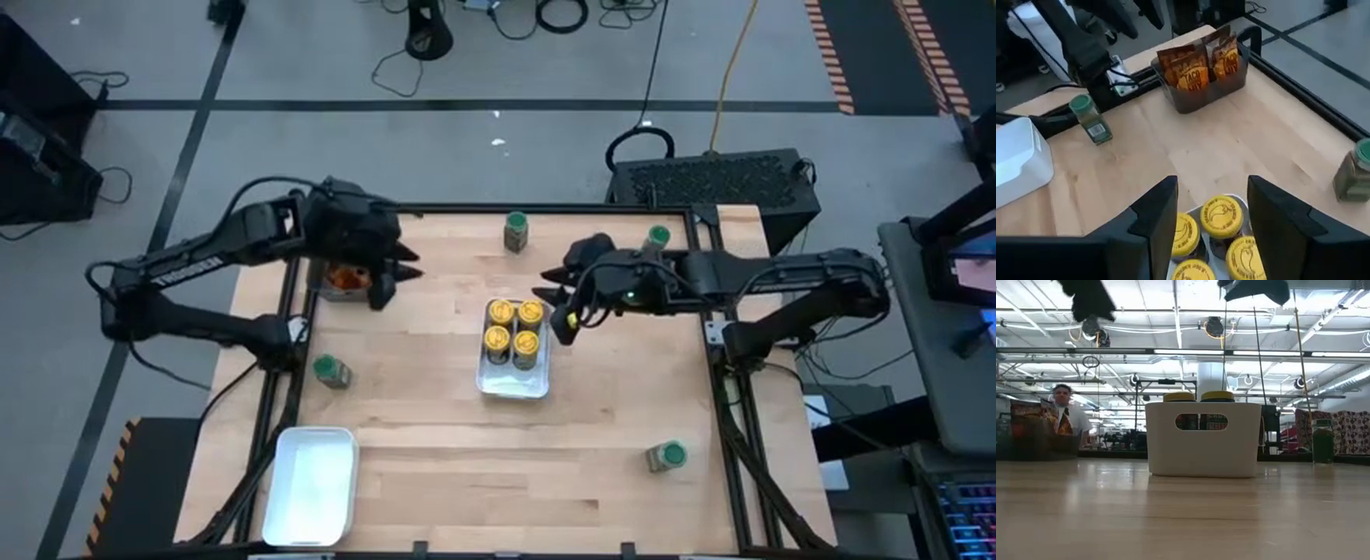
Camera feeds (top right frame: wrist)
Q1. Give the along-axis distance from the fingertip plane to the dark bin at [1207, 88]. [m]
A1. 0.448 m.

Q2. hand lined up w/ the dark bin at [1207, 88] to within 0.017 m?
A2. Nope.

